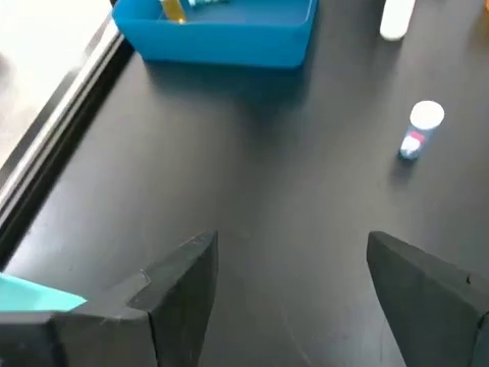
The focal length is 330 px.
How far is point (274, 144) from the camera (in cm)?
37.4
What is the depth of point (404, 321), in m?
0.08
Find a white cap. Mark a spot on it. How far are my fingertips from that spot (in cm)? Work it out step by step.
Where the fingertips would meet: at (295, 244), depth ≈ 11.0 cm
White cap: at (428, 113), depth ≈ 29.5 cm
Ahead = object depth - fingertip depth = 29.5 - 11.0 = 18.5 cm
Right of the fingertips ≈ 13.7 cm
Down from the fingertips ≈ -8.5 cm
Distance = sqrt(ahead^2 + right^2 + down^2) = sqrt(18.5^2 + 13.7^2 + (-8.5)^2) = 24.5 cm
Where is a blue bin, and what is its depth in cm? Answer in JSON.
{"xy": [239, 32], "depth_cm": 38.2}
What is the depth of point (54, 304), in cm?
31.0
